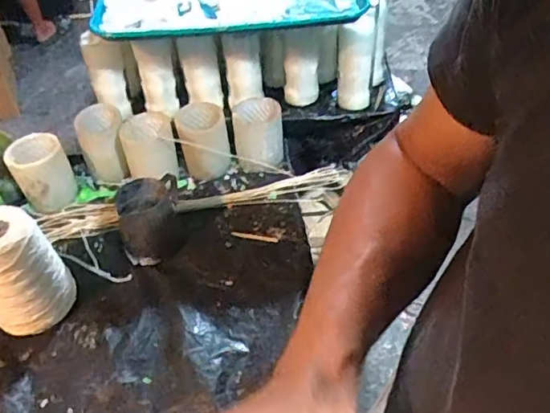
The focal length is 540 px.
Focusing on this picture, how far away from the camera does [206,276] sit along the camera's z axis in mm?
863

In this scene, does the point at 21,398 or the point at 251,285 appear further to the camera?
the point at 251,285

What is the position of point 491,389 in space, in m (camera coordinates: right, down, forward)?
(0.107, 0.090, 0.264)

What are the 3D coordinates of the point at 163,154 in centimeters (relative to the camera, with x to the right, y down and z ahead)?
(-19.7, -9.1, 94.5)

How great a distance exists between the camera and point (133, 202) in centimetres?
87.5

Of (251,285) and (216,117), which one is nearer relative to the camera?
(251,285)

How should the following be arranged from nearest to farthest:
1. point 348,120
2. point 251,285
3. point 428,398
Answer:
point 428,398 → point 251,285 → point 348,120

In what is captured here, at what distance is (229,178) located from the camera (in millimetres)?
1001

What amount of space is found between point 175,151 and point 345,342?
69.0 cm

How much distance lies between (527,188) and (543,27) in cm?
7.2

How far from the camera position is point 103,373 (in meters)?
0.752

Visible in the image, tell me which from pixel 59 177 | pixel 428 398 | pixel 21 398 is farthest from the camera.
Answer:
pixel 59 177

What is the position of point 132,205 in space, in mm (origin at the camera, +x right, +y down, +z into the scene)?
(-234, -2, 876)

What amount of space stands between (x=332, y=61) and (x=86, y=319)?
2.195ft

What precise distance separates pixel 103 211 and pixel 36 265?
22.1 cm

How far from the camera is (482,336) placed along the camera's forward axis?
0.274 metres

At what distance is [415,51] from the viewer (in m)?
2.593

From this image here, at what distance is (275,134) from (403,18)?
2.051 m

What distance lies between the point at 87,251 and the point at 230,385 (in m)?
0.353

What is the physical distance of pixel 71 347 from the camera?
790 millimetres

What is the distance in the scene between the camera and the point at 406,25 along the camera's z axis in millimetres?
2683

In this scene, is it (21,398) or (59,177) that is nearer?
(21,398)

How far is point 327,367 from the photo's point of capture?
0.999 ft
